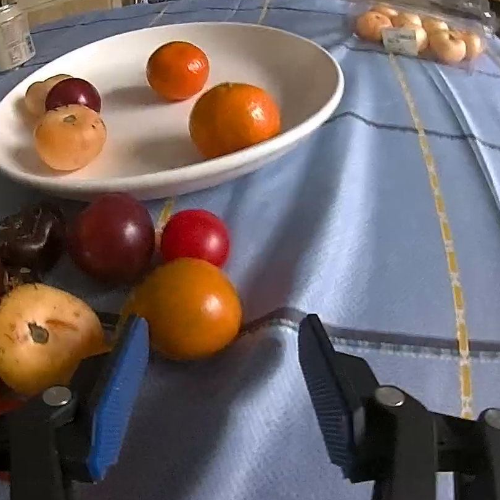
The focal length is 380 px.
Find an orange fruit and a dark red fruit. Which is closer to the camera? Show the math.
Orange fruit: at (232, 118), depth ≈ 18.4 cm
Dark red fruit: at (112, 237), depth ≈ 15.2 cm
Depths: 15.2 < 18.4
Closer to the camera: dark red fruit
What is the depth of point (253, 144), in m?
0.187
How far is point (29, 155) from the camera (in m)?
0.235
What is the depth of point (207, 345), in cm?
12.7
